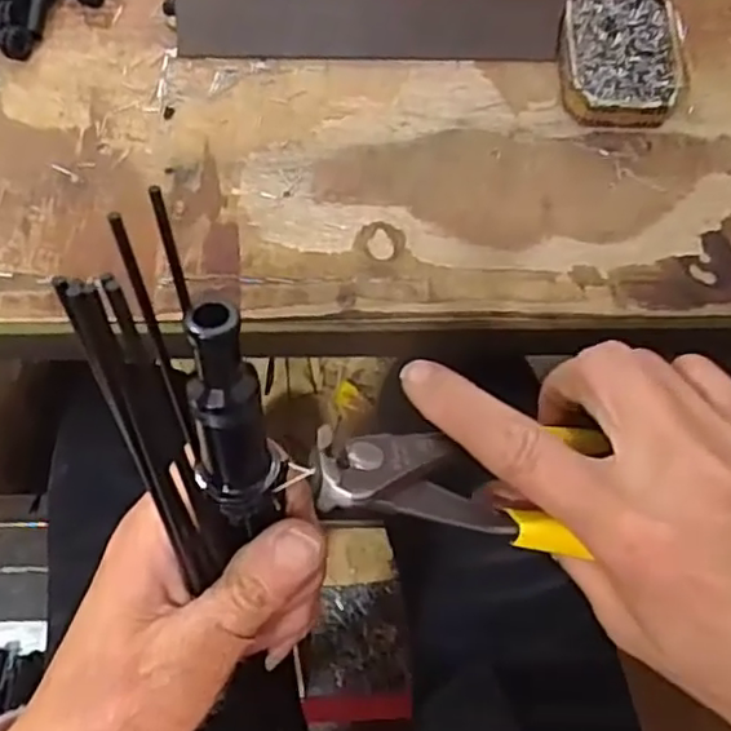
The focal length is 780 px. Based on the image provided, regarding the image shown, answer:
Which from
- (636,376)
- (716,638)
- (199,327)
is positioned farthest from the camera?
(636,376)

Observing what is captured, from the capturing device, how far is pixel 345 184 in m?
0.418

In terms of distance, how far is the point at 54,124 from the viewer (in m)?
0.426

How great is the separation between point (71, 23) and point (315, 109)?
15.6 cm

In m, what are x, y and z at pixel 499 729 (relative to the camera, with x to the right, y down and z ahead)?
(0.067, 0.182, 0.396)

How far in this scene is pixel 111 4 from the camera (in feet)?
1.501

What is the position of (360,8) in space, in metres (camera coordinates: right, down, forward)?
(-0.003, -0.204, 0.444)

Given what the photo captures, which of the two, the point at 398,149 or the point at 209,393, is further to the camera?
the point at 398,149

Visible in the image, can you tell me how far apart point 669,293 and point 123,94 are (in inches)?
12.35

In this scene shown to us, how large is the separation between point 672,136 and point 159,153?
0.281 metres

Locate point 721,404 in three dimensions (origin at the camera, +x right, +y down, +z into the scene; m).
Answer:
(0.110, 0.012, 0.244)

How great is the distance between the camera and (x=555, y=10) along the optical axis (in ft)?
1.462

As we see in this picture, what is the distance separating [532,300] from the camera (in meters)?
0.394

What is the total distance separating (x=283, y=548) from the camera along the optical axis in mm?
227

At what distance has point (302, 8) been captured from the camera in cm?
43.8

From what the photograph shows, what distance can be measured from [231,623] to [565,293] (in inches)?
9.57

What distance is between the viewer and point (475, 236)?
40.9cm

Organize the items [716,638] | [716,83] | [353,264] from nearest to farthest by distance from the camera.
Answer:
[716,638] < [353,264] < [716,83]

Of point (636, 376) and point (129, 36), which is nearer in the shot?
point (636, 376)

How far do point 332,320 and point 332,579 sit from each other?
0.709m

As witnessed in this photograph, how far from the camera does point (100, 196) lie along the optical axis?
408 millimetres

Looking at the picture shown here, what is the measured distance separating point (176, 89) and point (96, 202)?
0.274 ft

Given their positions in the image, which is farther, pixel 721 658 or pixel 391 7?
pixel 391 7
